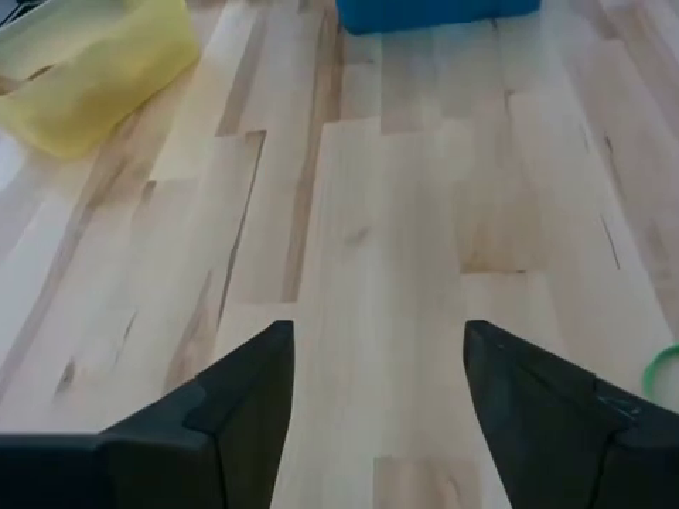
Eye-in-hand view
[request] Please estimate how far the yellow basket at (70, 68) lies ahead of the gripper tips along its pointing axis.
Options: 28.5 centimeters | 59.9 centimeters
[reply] 28.5 centimeters
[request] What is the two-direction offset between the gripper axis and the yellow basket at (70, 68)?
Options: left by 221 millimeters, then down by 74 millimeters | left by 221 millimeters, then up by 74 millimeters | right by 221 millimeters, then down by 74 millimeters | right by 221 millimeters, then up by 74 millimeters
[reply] left by 221 millimeters, then up by 74 millimeters
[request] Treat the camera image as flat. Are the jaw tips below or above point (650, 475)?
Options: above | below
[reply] above
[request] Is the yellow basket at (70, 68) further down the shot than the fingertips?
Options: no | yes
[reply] no
